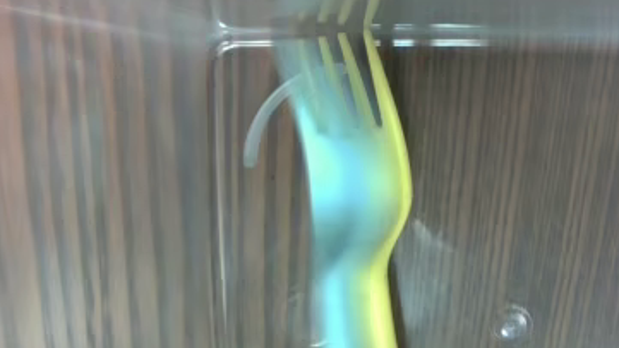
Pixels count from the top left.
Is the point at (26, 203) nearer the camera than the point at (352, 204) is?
No
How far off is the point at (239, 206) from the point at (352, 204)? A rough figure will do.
3 centimeters
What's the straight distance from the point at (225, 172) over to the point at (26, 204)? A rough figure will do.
6 centimeters
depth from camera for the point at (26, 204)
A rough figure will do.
17 centimeters
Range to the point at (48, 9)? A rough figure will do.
15 centimeters
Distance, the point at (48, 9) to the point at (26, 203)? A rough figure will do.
6 centimeters
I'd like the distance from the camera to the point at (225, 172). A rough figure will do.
16 centimeters
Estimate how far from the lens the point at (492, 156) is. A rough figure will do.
15 centimeters
